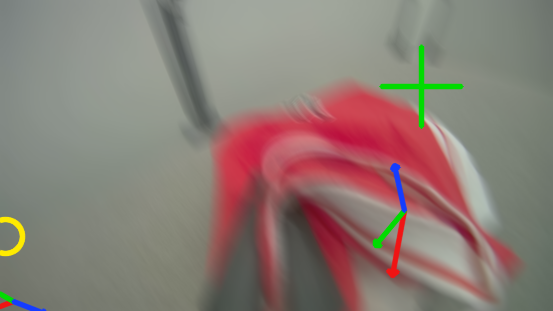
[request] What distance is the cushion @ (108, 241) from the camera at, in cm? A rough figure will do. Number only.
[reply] 16
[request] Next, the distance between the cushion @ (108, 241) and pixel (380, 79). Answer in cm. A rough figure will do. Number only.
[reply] 49
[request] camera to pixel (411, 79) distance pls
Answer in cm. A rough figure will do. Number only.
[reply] 42
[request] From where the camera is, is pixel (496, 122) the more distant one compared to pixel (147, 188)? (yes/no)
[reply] Yes
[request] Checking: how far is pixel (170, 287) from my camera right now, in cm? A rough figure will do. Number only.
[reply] 14
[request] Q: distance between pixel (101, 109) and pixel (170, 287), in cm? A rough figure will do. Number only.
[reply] 41
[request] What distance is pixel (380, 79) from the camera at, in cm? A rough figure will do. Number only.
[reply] 43
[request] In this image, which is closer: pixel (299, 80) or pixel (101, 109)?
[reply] pixel (101, 109)
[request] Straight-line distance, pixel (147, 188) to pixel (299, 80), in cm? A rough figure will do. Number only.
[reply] 62
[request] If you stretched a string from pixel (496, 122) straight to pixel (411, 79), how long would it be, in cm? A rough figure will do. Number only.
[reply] 17
